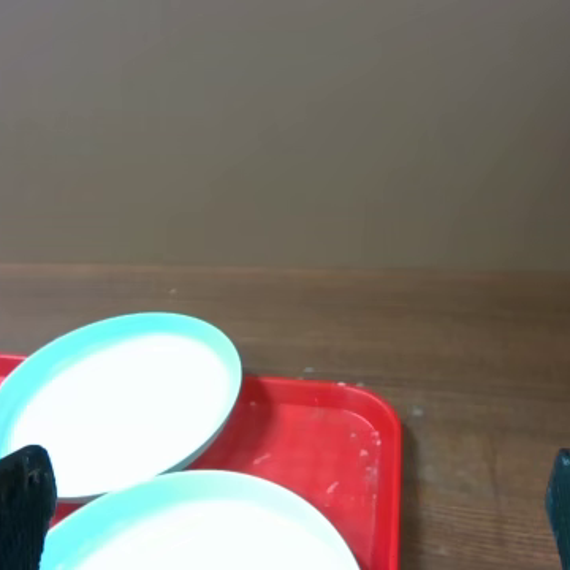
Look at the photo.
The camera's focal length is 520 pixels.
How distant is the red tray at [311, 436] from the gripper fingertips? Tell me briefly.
Something like 11.1 in.

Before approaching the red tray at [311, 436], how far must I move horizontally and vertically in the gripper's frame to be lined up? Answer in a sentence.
The gripper should go 0.2 in to the right and 7.1 in down.

